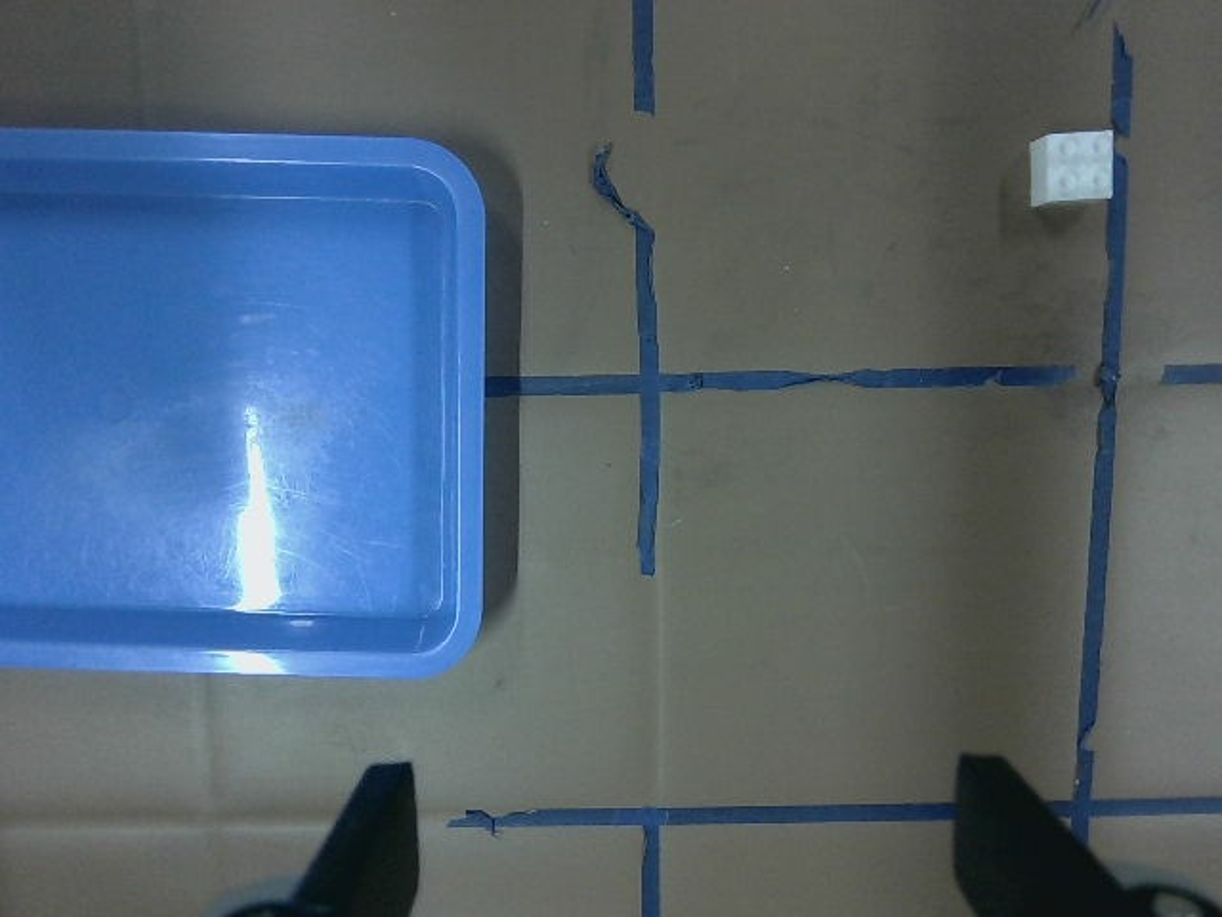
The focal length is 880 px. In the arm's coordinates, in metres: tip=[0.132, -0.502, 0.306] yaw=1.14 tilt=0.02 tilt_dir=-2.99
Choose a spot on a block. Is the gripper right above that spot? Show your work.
Block: at (1072, 163)
Where the gripper would land: (647, 524)
Offset right in the picture ≈ 0.207 m
Offset up in the picture ≈ 0.178 m
Picture right, in the arm's axes = (cos(yaw), sin(yaw)) = (cos(1.14), sin(1.14)) = (0.418, 0.909)
Picture up, in the arm's axes = (-sin(yaw), cos(yaw)) = (-0.909, 0.418)
Move = offset right × picture right + offset up × picture up = 0.207 × (0.418, 0.909) + 0.178 × (-0.909, 0.418) = (-0.075, 0.263) m
New position = tip + move = (0.132, -0.502) + (-0.075, 0.263) = (0.057, -0.239) m
Distance to move = √((-0.075)² + 0.263²) = 0.273 m
Lined up (within 0.02 m)? 0.273 ≥ 0.02, so no
